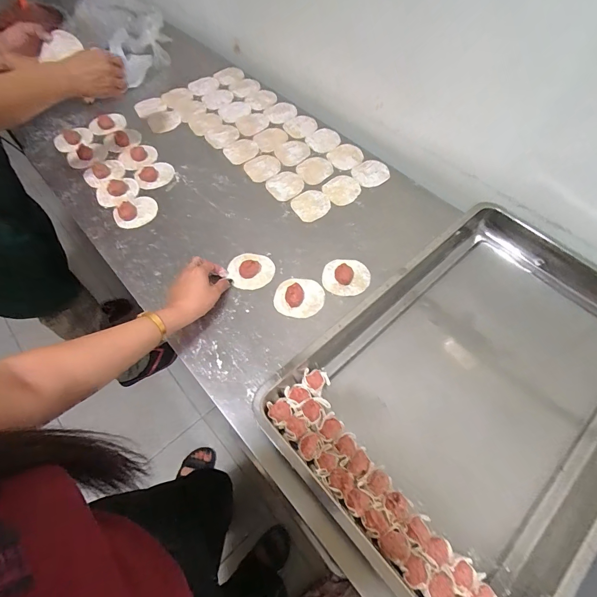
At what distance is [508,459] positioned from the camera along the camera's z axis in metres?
0.47

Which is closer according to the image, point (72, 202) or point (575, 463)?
point (575, 463)

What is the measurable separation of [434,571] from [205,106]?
100.7cm

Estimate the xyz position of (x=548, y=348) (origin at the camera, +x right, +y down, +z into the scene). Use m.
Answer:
(0.408, 0.081, 0.562)

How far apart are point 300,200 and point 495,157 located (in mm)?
374

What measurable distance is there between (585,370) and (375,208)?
44.3 centimetres

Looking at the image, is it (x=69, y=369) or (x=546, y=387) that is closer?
(x=69, y=369)

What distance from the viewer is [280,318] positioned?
0.57 meters

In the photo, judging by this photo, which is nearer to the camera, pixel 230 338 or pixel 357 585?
pixel 357 585

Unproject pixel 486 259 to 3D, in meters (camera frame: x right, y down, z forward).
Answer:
(0.351, -0.073, 0.646)

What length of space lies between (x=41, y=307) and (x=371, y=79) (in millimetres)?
1140

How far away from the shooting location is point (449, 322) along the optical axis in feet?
1.91

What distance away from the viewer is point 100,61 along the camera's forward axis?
1.995ft

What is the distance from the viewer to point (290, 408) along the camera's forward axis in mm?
472

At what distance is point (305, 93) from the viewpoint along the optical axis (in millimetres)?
1090

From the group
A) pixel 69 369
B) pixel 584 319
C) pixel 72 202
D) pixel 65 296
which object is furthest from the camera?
pixel 65 296

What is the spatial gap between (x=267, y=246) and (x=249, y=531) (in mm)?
894

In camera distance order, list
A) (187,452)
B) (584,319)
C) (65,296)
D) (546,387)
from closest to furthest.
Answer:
(546,387) < (584,319) < (65,296) < (187,452)

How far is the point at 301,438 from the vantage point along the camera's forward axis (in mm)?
450

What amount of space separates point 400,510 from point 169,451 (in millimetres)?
973

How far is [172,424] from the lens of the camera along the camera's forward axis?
120.3 cm

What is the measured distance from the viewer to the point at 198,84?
87.6 cm

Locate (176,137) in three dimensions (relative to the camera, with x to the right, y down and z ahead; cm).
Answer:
(-28.6, -37.6, 80.6)
